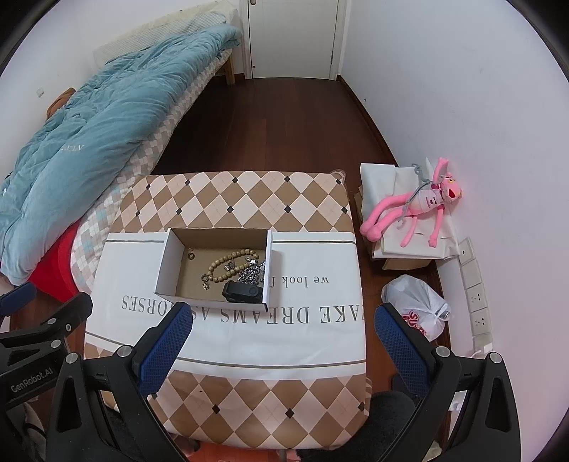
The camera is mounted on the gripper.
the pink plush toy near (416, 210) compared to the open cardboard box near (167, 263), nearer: open cardboard box
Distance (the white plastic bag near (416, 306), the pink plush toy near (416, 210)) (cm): 35.5
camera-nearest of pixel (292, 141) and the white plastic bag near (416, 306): white plastic bag near (416, 306)
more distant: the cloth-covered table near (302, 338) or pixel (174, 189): pixel (174, 189)
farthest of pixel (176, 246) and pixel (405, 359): pixel (176, 246)
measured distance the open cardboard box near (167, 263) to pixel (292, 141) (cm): 114.2
